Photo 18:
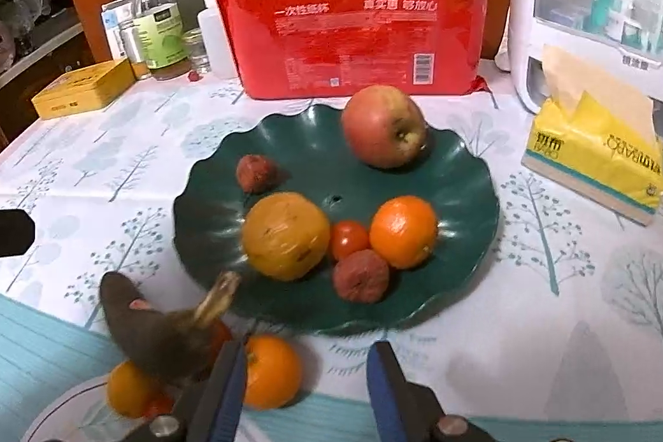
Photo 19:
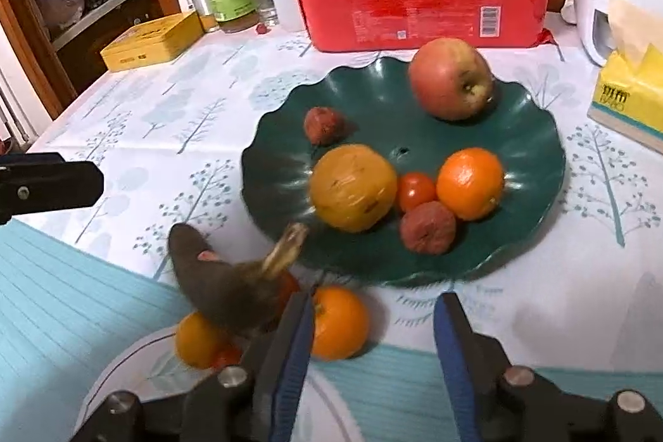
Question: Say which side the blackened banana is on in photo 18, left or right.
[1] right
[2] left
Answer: [2]

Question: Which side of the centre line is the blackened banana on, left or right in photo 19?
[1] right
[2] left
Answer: [2]

